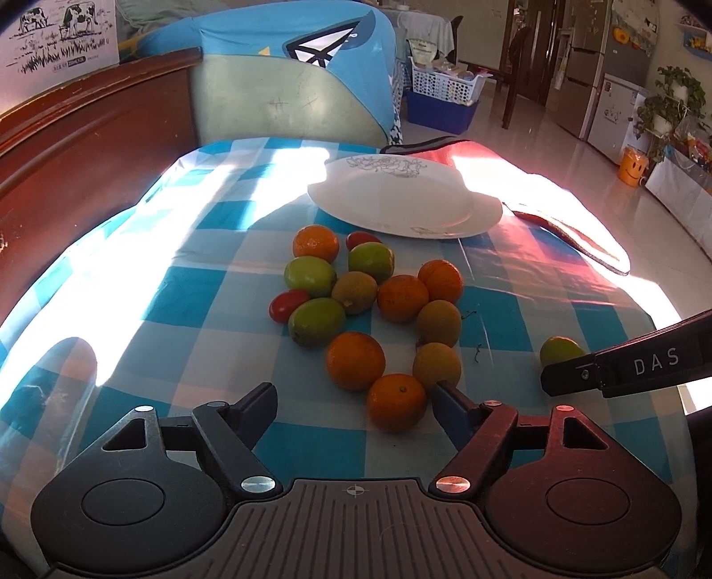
How far is the surface at [445, 209] from where the picture was taken in centimeters? Return JSON.
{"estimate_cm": 31.4}
How far is the surface at [600, 316] located from the surface at [483, 191] in centimeters? Return JSON.
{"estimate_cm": 19.0}
Range to the surface at [600, 316] in centimeters? Return JSON.
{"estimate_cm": 23.3}
depth of the surface at [483, 191]
(in centimeters) Return JSON.
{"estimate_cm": 34.1}
what is distance of the surface at [590, 107] to the camera
(in centimeters) Return JSON.
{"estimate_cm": 199.9}
